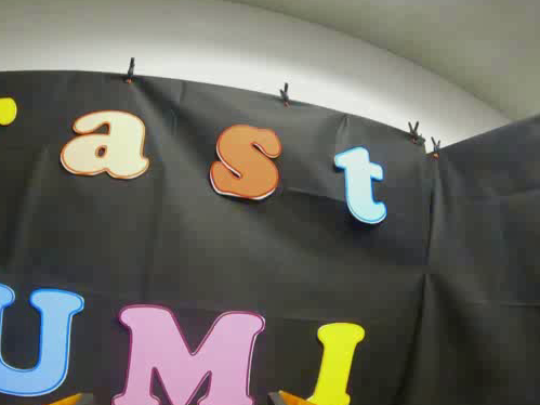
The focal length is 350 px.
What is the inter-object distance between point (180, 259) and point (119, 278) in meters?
0.15

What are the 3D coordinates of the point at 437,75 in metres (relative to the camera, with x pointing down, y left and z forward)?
(-1.230, -1.435, 2.527)

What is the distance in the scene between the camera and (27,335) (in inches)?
23.29

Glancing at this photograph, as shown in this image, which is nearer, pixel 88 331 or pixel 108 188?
pixel 88 331

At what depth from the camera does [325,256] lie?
91.5 centimetres

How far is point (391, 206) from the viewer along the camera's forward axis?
3.476ft

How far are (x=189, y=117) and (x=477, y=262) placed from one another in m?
0.96

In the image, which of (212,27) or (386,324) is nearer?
(386,324)

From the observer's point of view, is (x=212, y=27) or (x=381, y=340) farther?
(x=212, y=27)

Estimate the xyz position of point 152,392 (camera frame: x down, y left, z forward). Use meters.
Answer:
(0.485, 0.247, 0.652)

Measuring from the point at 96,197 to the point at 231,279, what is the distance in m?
0.39

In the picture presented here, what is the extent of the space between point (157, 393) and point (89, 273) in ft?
1.17

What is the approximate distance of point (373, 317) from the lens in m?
0.91

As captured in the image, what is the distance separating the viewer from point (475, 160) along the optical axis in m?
1.14

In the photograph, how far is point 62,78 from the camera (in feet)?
2.70

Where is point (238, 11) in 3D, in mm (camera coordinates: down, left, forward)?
(-1300, 102, 1810)

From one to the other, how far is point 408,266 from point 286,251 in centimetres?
41.8

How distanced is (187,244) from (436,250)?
2.584 feet

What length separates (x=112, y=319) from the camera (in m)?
0.68

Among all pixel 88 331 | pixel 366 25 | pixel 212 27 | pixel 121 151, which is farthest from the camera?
pixel 366 25

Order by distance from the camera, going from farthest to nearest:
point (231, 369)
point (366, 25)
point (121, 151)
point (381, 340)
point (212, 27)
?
point (366, 25) > point (212, 27) > point (381, 340) > point (121, 151) > point (231, 369)

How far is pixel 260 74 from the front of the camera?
5.345 feet

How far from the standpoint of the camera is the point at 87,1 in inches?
57.01
